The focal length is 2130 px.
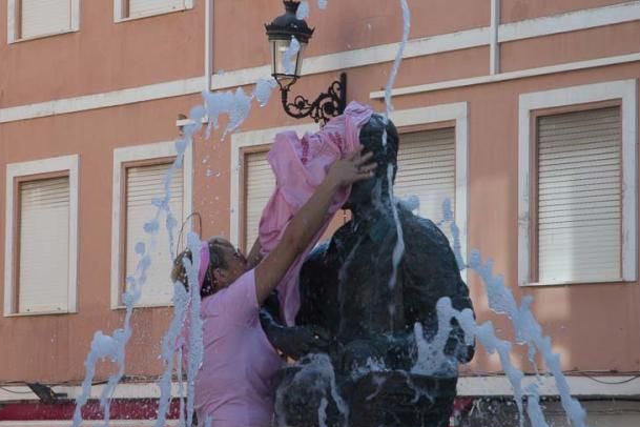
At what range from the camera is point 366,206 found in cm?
810

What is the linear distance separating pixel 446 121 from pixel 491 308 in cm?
189

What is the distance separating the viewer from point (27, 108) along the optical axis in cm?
2533

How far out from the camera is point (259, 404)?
812 cm

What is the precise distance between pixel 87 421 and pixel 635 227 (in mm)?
7694

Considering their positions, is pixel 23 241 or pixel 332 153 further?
pixel 23 241

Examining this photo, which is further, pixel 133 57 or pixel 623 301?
pixel 133 57

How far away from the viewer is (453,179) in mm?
20495

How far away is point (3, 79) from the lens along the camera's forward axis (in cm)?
2575

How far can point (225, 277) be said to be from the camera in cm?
835

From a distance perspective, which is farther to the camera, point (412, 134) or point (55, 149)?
point (55, 149)

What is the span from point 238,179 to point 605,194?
4850 millimetres

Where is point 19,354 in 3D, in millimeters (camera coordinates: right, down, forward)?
(-3537, 1663, 25080)

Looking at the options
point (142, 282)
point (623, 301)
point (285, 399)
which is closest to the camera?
point (285, 399)

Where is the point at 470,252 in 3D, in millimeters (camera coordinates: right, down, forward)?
(1403, 368, 19880)

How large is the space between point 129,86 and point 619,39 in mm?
6982

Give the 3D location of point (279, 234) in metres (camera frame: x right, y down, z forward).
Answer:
(-0.16, 0.08, 8.39)

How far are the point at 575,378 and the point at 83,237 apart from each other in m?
7.53

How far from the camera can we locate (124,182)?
78.8ft

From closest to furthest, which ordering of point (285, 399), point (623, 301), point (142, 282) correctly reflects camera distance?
point (285, 399), point (623, 301), point (142, 282)

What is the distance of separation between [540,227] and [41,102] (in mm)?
7843

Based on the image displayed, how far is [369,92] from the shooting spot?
830 inches

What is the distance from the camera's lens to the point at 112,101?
24.2m
